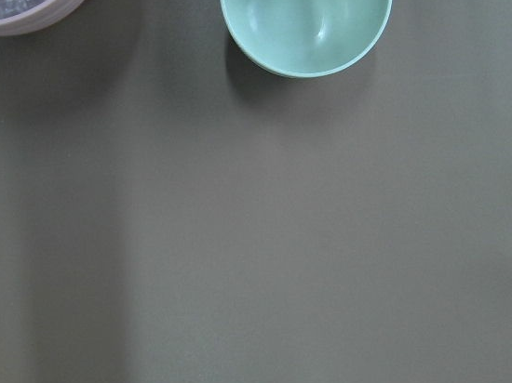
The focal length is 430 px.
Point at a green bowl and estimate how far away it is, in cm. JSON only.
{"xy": [303, 20], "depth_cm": 38.6}
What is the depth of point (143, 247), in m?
0.390
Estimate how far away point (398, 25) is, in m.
0.394
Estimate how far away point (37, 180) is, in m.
0.386
